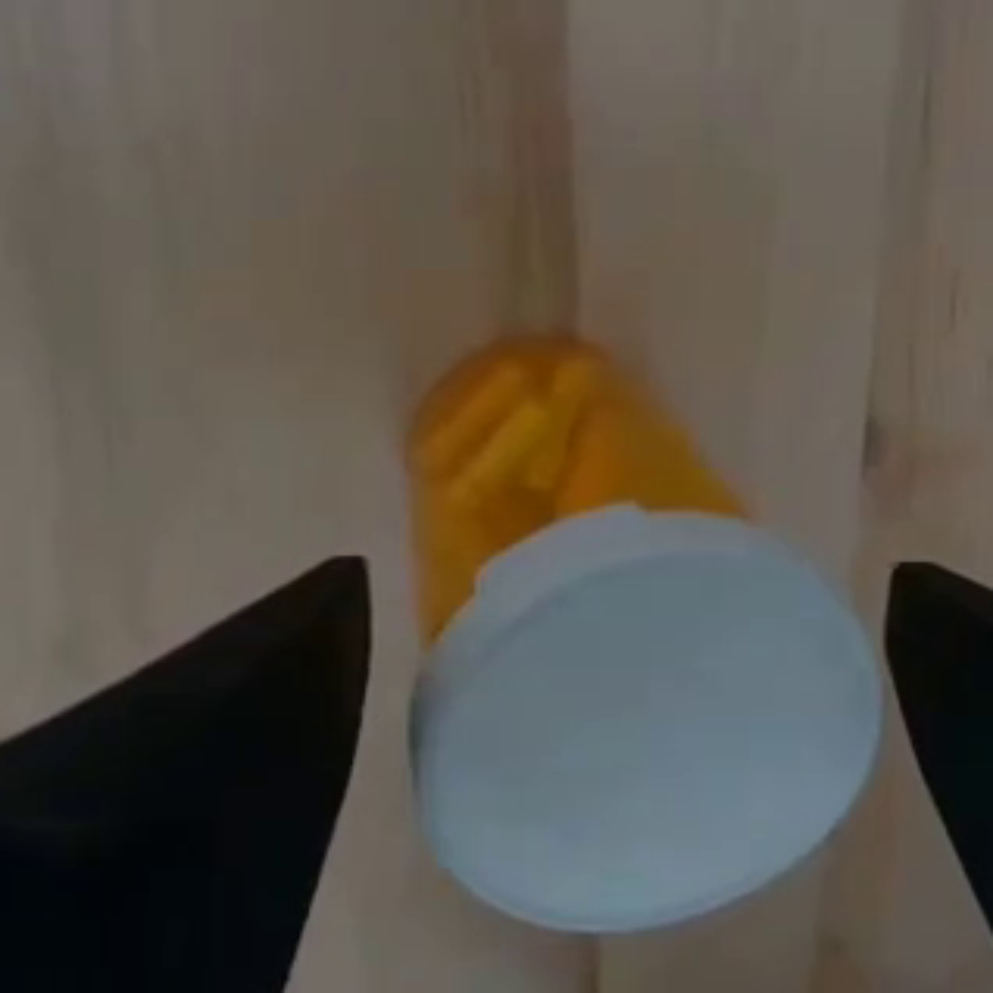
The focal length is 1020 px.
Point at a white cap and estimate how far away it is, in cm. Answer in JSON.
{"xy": [651, 685], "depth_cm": 9.1}
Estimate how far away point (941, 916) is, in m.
0.217
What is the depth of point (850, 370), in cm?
15.8
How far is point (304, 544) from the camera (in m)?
0.152
